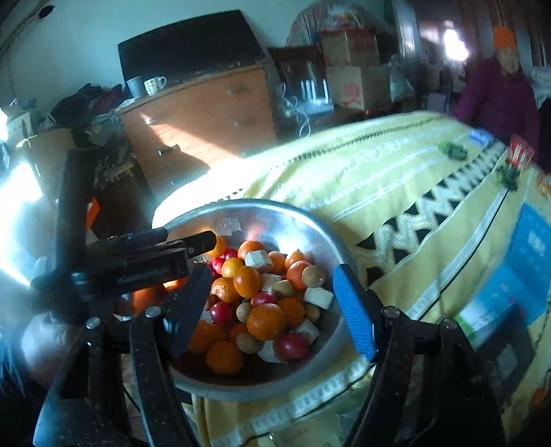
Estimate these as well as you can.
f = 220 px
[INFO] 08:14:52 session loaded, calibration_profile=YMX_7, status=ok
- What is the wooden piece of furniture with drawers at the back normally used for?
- Storing clothes or other belongings
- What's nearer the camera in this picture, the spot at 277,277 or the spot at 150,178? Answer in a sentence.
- Between the spot at 277,277 and the spot at 150,178, the lens is nearest to the spot at 277,277.
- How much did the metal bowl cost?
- Can't tell from the photo
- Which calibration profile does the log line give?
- The log line gives the calibration profile as YMX_7.
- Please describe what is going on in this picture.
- A gripper is held over a metal bowl of mixed round fruit and pale chunks on a yellow patterned cloth, in a cluttered room with a wooden dresser and a person in an orange hat in the background.
